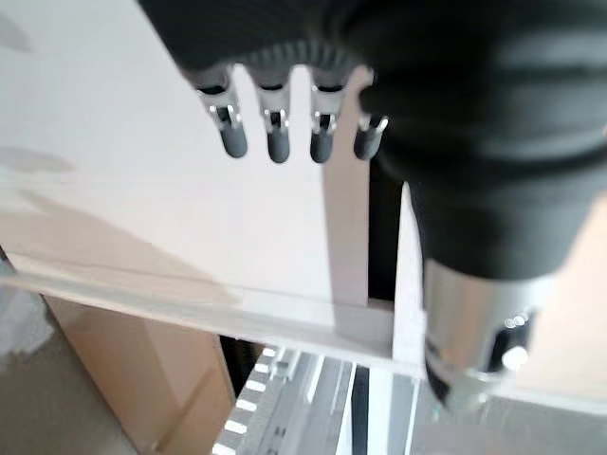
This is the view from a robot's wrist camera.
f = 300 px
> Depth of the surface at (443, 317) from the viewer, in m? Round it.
About 0.07 m from the camera.
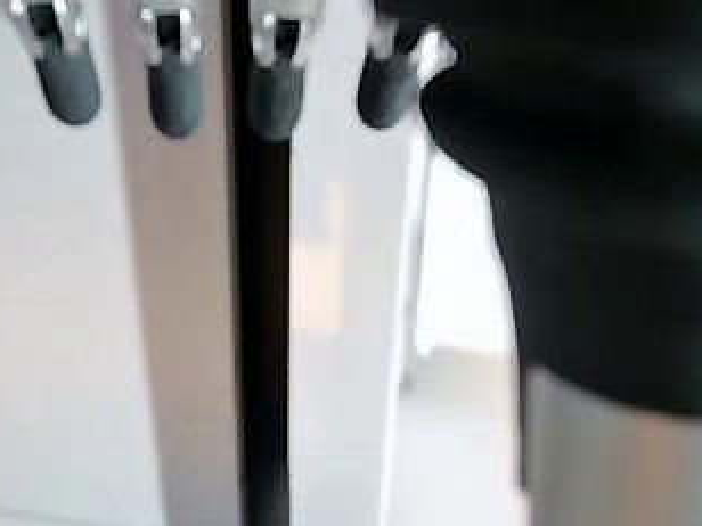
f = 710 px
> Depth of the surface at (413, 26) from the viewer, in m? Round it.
About 0.07 m from the camera.
